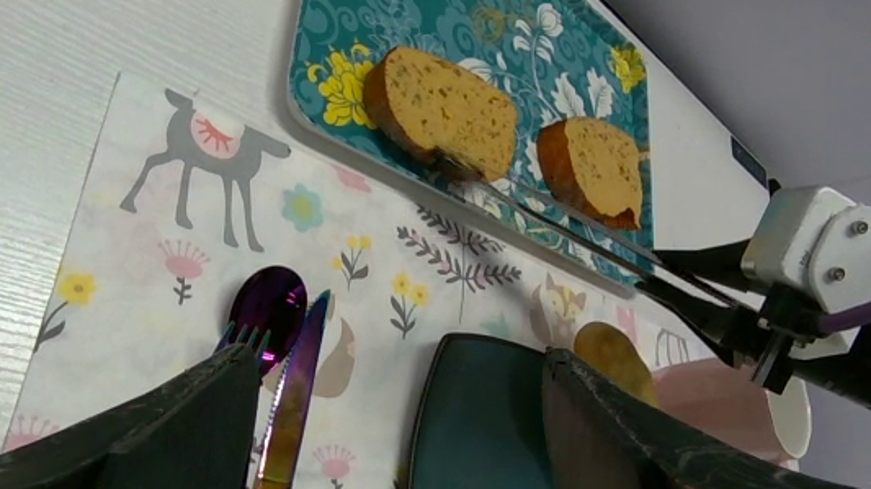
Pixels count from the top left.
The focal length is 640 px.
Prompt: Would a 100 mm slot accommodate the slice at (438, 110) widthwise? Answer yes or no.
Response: Yes

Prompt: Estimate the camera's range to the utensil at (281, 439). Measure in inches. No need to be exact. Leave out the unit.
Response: 13

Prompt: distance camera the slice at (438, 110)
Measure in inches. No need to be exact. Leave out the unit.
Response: 16

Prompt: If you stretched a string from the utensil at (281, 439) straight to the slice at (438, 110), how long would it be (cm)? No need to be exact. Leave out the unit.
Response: 22

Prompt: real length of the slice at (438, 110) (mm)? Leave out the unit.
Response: 110

